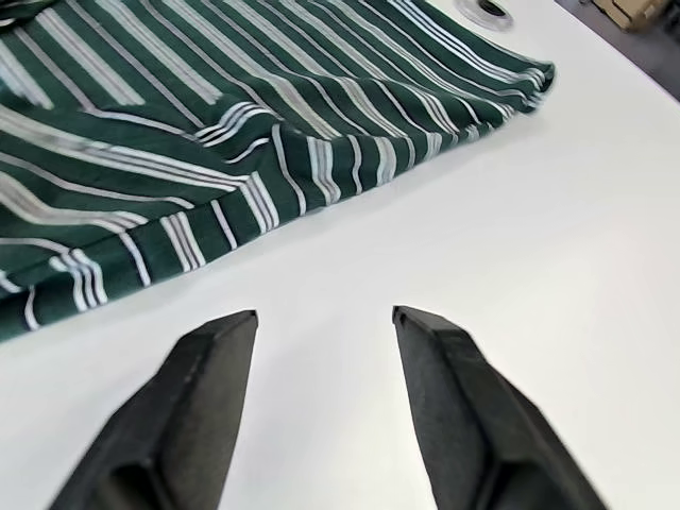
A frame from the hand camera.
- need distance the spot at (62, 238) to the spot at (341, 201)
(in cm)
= 12.9
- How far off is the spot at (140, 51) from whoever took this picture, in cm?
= 19.4
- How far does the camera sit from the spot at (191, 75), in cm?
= 19.3
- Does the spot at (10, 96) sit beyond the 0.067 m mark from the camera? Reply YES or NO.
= YES
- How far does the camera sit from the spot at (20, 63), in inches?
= 6.8
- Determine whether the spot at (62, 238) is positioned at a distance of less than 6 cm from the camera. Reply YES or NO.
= NO
